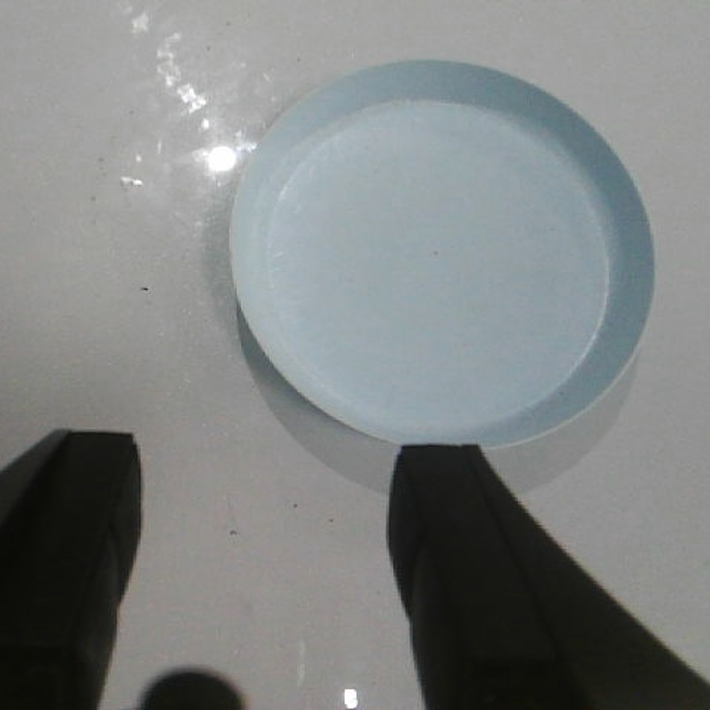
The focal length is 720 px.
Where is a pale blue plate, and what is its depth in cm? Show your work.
Position in the image: (443, 259)
Edge pixels: (231, 248), (652, 256)
Apparent size = √((652 − 231)² + (256 − 248)²) = 421 px
Real size ≈ 18.9 cm
Depth = focal length × real size / apparent size = 720 × 18.9 / 421 = 32.3 cm
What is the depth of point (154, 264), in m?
0.334
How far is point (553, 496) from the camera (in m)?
0.304
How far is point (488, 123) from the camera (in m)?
0.358
